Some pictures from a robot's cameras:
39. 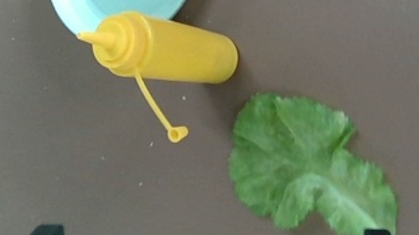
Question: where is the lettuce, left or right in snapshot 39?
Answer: right

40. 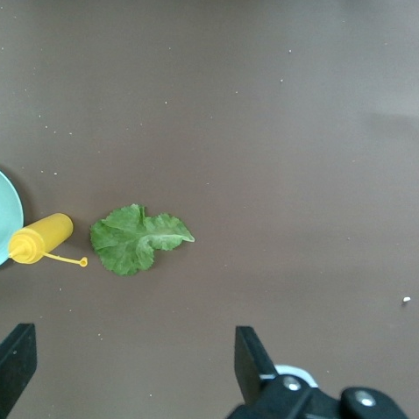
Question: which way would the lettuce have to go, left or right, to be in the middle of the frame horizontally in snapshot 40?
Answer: right

